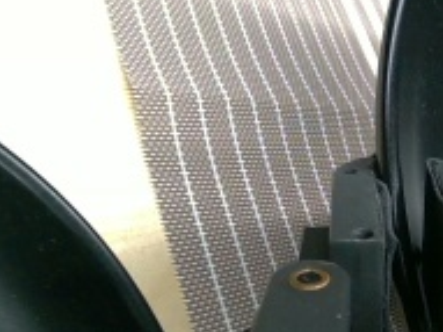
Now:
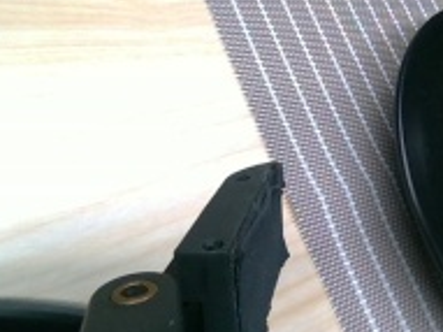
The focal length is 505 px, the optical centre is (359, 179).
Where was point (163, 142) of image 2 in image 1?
out of view
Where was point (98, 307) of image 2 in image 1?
on the gripper
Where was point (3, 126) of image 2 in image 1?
out of view
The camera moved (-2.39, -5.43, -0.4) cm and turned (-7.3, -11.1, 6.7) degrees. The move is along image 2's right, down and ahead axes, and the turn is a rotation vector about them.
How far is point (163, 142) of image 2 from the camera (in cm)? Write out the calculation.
In image 1: out of view, so can't triangulate
Depth by eye ≈ 17.5 cm
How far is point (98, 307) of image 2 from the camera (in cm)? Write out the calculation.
In image 1: it moves with the camera, so can't triangulate
Depth by eye ≈ 6.6 cm
